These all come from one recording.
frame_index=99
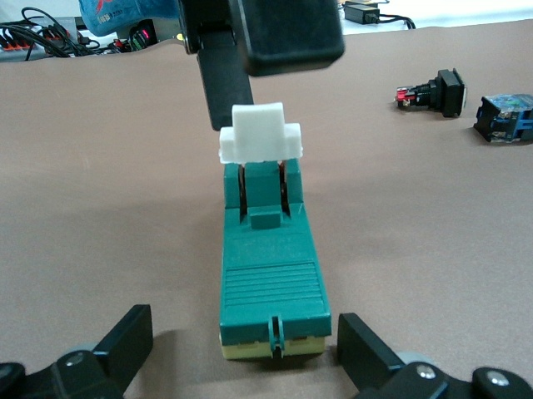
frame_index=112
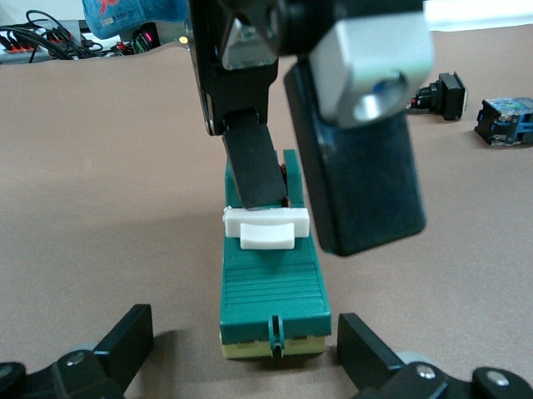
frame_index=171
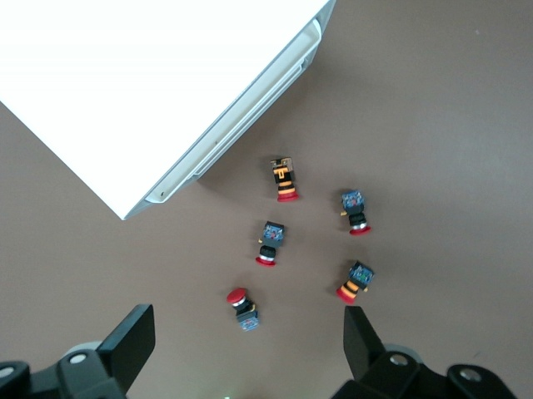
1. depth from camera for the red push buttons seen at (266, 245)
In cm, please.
58.4 cm
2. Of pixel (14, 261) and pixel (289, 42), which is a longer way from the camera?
pixel (14, 261)
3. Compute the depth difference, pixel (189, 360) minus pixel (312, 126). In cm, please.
10.8 cm
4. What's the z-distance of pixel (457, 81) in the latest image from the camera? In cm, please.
53.7 cm
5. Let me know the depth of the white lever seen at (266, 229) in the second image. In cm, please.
14.3 cm
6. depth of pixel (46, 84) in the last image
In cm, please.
27.9 cm
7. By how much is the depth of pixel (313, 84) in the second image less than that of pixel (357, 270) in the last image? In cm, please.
51.6 cm
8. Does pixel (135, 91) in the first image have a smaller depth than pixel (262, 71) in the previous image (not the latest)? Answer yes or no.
no
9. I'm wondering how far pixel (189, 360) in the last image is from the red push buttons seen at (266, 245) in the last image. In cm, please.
31.3 cm
